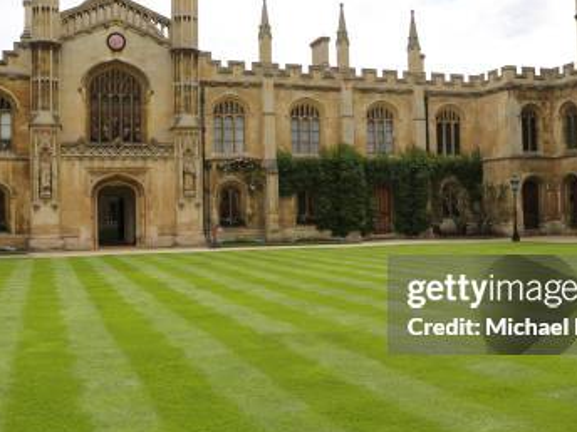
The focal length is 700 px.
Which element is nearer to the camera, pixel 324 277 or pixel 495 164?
pixel 324 277

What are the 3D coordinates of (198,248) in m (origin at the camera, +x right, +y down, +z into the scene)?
(-4.14, 1.50, 32.21)

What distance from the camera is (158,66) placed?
35093mm

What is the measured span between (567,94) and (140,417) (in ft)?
124

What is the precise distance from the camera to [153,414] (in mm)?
6169

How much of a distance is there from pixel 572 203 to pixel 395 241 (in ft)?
39.8

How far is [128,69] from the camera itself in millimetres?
34865

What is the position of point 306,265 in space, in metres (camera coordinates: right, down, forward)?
(0.50, 1.39, 19.68)

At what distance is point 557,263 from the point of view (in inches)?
280

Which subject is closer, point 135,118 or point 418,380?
point 418,380

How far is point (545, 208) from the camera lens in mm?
39028

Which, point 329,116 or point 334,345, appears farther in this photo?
point 329,116

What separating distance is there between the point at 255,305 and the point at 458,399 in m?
6.11

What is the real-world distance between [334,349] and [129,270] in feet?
41.8

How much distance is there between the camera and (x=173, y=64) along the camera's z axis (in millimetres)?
35082

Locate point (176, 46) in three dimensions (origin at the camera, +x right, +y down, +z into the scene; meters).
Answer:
(-5.63, -8.61, 34.92)

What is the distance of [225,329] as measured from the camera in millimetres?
9941

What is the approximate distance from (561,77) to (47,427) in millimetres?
39115

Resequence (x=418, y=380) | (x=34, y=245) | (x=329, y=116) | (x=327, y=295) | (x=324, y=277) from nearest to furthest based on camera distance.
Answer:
(x=418, y=380) → (x=327, y=295) → (x=324, y=277) → (x=34, y=245) → (x=329, y=116)

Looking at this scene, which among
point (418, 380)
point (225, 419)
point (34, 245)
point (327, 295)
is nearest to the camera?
point (225, 419)

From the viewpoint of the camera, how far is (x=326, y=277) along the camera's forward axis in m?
16.3

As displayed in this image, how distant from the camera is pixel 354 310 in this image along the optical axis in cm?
1126

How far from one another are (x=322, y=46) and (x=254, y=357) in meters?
35.5
